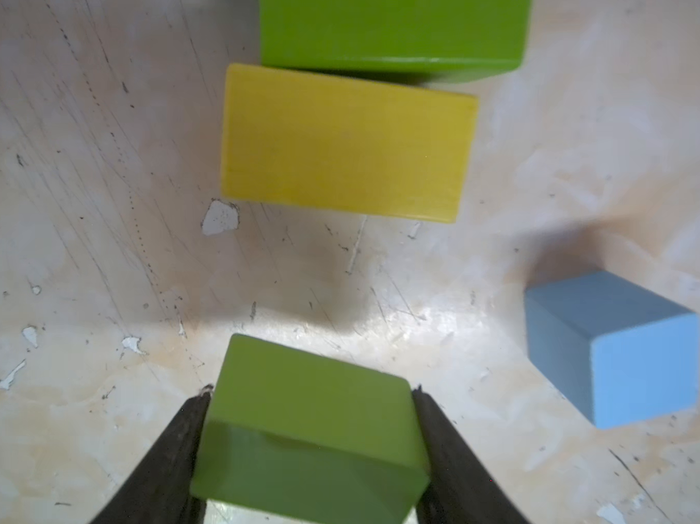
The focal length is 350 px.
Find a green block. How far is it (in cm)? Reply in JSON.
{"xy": [311, 443], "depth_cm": 6.9}
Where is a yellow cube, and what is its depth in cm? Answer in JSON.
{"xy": [328, 142], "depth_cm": 8.2}
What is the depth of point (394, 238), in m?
0.118
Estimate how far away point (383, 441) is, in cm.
7.3
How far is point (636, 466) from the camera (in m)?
0.143
